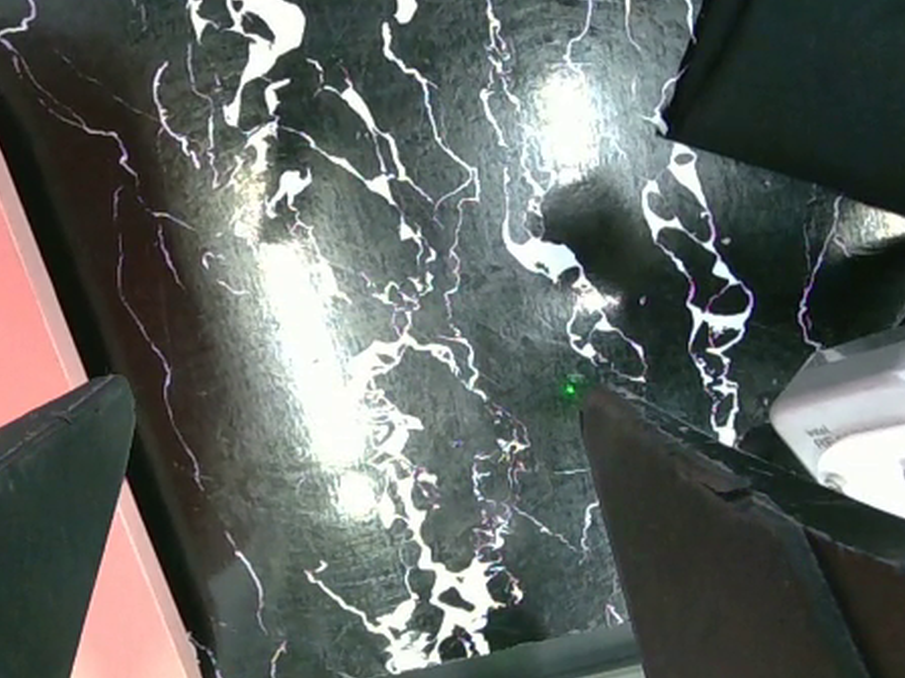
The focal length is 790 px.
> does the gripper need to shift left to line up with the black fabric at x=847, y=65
no
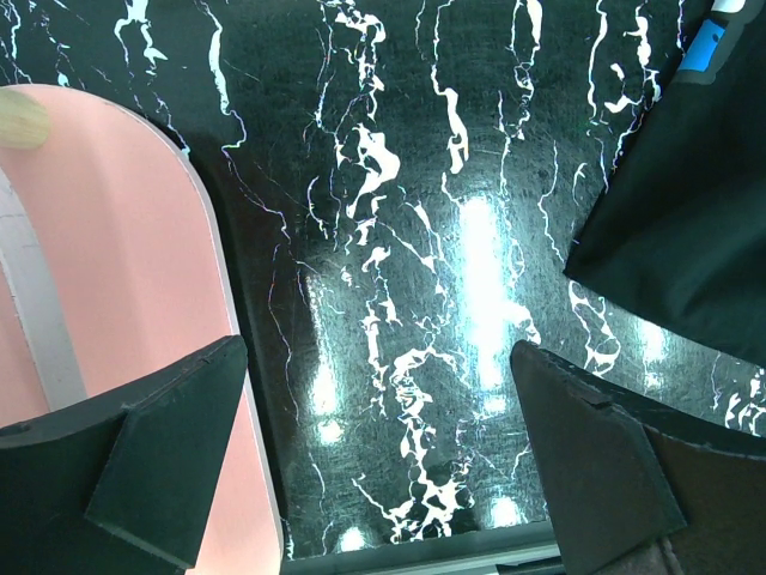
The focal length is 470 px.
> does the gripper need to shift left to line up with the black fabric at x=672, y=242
no
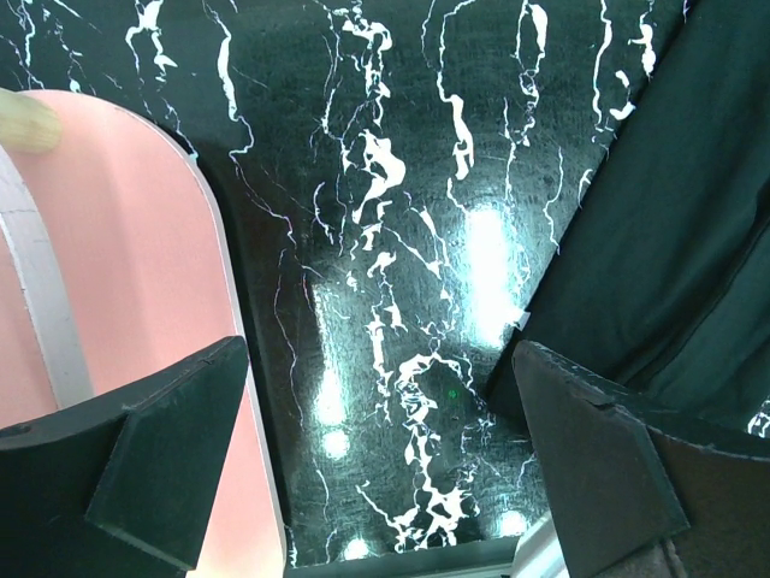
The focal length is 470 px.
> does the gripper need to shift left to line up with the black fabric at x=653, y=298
no
